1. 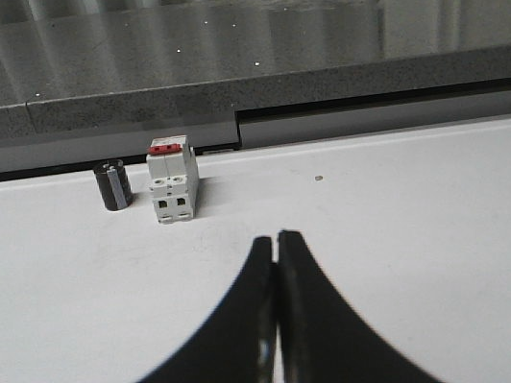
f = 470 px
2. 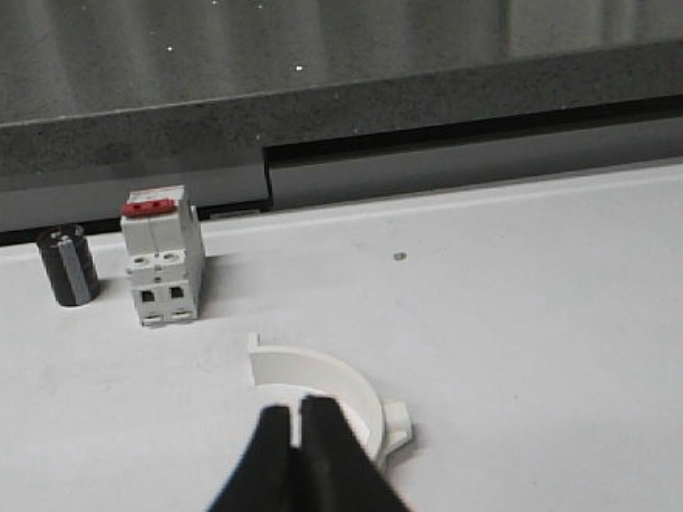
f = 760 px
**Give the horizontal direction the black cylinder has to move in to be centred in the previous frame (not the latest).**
right

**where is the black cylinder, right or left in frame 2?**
left

